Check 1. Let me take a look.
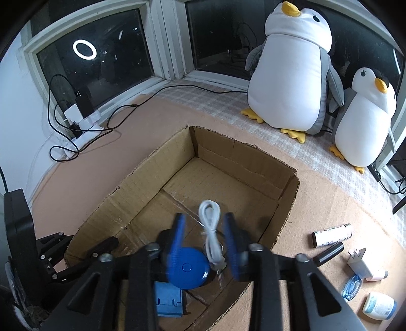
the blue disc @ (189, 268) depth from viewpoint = 14.8 cm
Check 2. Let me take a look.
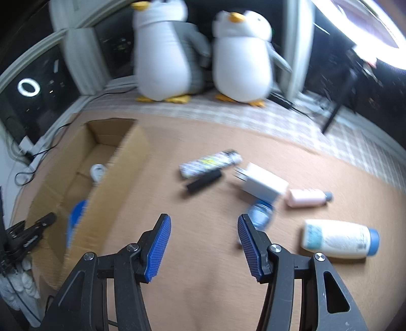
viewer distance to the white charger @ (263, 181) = 16.5 cm
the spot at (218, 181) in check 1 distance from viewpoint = 22.7 cm
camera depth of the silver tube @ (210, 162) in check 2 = 21.5 cm
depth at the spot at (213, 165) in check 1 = 24.4 cm
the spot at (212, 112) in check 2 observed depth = 29.7 cm
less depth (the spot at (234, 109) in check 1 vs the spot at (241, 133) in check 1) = The spot at (241, 133) in check 1
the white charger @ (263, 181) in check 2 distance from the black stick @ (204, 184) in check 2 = 7.2 cm
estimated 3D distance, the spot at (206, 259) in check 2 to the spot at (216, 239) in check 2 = 2.6 cm
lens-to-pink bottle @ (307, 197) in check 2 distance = 16.4 cm
